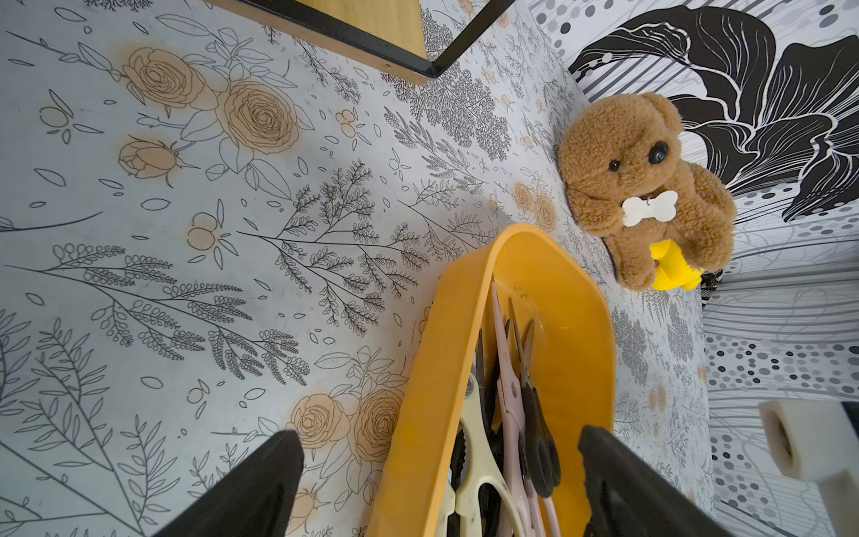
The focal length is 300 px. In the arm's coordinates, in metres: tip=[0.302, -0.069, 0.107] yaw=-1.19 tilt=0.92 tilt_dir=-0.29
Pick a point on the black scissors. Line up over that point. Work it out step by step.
Black scissors: pixel (541, 452)
Where the gripper would land: (324, 396)
Offset right in the image ≈ 0.135 m
Offset up in the image ≈ -0.043 m
Image right, in the arm's axes = (cos(yaw), sin(yaw)) = (cos(-1.19), sin(-1.19)) = (0.372, -0.928)
Image up, in the arm's axes = (-sin(yaw), cos(yaw)) = (0.928, 0.372)
Move = offset right · image right + offset up · image up = 0.135 · (0.372, -0.928) + (-0.043) · (0.928, 0.372) = (0.010, -0.141) m
Target = tip + move = (0.302, -0.069) + (0.010, -0.141) = (0.312, -0.210) m
Distance to move = √(0.010² + (-0.141)²) = 0.141 m
Lined up before the move (within 0.02 m)? 0.141 ≥ 0.02, so no
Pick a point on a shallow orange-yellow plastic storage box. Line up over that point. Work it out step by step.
Shallow orange-yellow plastic storage box: pixel (556, 295)
Where the gripper would land: (324, 396)
Offset right in the image ≈ 0.184 m
Offset up in the image ≈ 0.063 m
Image right, in the arm's axes = (cos(yaw), sin(yaw)) = (cos(-1.19), sin(-1.19)) = (0.372, -0.928)
Image up, in the arm's axes = (-sin(yaw), cos(yaw)) = (0.928, 0.372)
Move = offset right · image right + offset up · image up = 0.184 · (0.372, -0.928) + 0.063 · (0.928, 0.372) = (0.127, -0.147) m
Target = tip + move = (0.302, -0.069) + (0.127, -0.147) = (0.429, -0.216) m
Distance to move = √(0.127² + (-0.147)²) = 0.194 m
Lined up before the move (within 0.02 m)? 0.194 ≥ 0.02, so no
